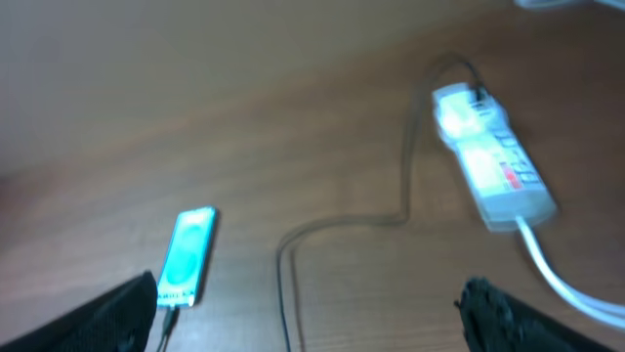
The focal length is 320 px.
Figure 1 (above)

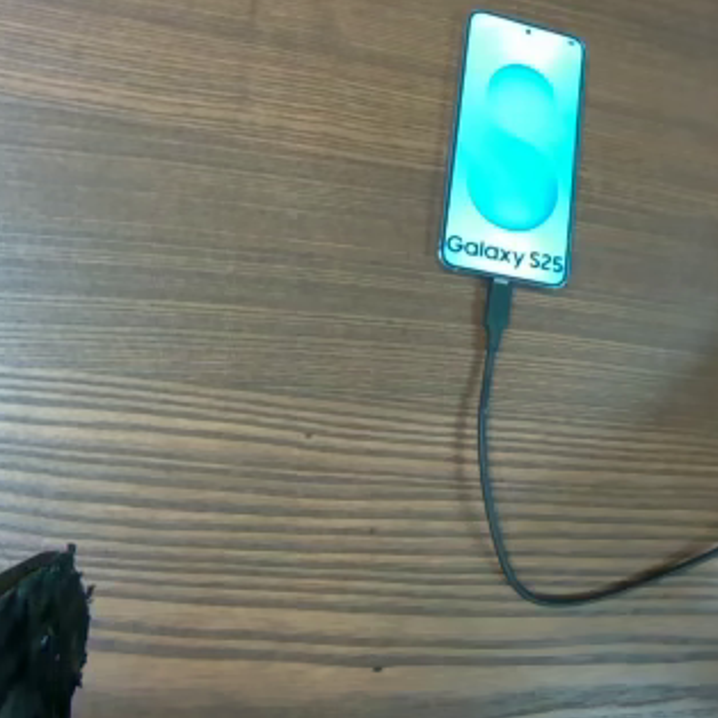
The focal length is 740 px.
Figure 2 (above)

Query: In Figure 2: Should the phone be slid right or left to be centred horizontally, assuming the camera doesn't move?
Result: left
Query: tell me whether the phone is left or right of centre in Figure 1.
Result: left
